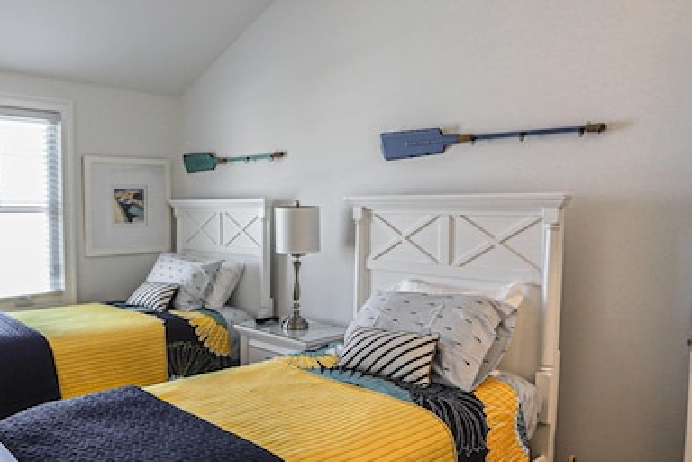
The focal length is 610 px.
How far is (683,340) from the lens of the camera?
2.58m

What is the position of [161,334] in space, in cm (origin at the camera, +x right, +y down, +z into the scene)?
(-106, 59, 335)

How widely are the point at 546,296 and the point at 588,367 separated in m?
0.39

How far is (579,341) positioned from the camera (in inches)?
111

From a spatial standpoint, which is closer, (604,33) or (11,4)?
(604,33)

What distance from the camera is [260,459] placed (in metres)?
1.62

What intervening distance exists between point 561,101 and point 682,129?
479 mm

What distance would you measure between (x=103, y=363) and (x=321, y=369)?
4.17 ft

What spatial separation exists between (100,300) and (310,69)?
7.40 ft

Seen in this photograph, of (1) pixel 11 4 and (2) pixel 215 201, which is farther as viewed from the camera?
(2) pixel 215 201

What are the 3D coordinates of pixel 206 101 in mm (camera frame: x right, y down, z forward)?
(-1061, -970, 4560)

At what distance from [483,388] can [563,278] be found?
2.26 ft

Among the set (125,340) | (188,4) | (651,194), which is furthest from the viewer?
(188,4)

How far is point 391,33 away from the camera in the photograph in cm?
342

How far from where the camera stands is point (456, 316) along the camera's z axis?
2543 mm

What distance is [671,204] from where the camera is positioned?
2592 mm

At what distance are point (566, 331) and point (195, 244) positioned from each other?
2.70 metres

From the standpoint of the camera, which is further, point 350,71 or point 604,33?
point 350,71

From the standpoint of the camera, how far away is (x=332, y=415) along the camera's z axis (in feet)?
6.61

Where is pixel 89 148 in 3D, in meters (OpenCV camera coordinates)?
(-1.86, -0.60, 4.24)

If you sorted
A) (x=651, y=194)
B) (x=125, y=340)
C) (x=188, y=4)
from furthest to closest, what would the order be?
(x=188, y=4) > (x=125, y=340) > (x=651, y=194)

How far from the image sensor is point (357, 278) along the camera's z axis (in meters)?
3.32

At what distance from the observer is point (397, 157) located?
335 centimetres
